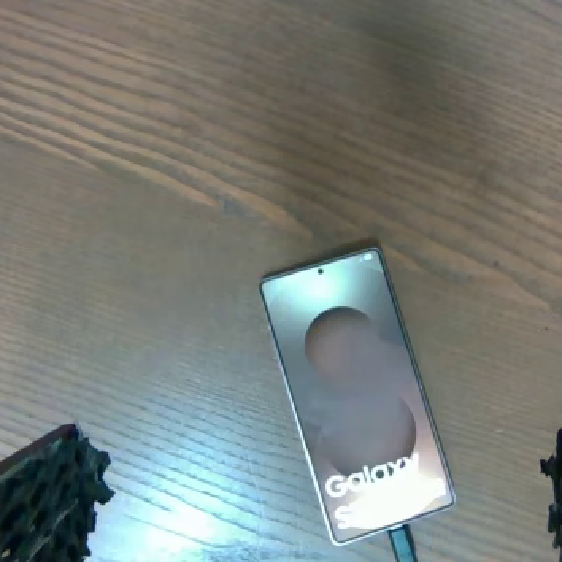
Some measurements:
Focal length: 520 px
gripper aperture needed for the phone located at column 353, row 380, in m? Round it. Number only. 0.08
